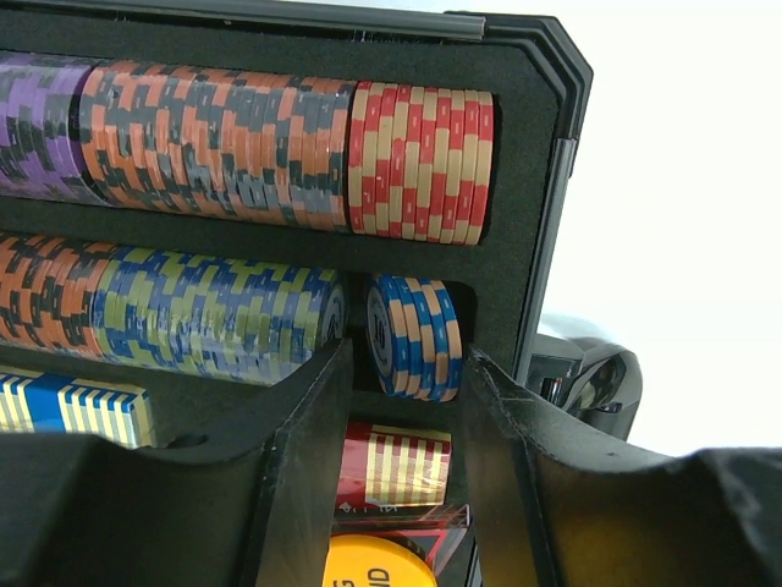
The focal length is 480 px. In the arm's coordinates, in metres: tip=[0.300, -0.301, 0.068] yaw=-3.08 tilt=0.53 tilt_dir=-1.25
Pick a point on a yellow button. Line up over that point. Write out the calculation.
Yellow button: at (362, 561)
Spot straight below the gripper: (400, 355)
Gap right in the picture ≈ -0.009 m
Gap up in the picture ≈ -0.064 m
Picture right, in the arm's axes = (cos(yaw), sin(yaw)) = (cos(-3.08), sin(-3.08)) = (-0.998, -0.062)
Picture up, in the arm's axes = (-sin(yaw), cos(yaw)) = (0.062, -0.998)
Move = gap right × picture right + gap up × picture up = -0.009 × (-0.998, -0.062) + (-0.064) × (0.062, -0.998) = (0.005, 0.064) m
Target = tip + move = (0.300, -0.301) + (0.005, 0.064) = (0.305, -0.237) m
Length of the move = √(0.005² + 0.064²) = 0.064 m
Lined up to begin with (within 0.02 m)? 0.064 ≥ 0.02, so no
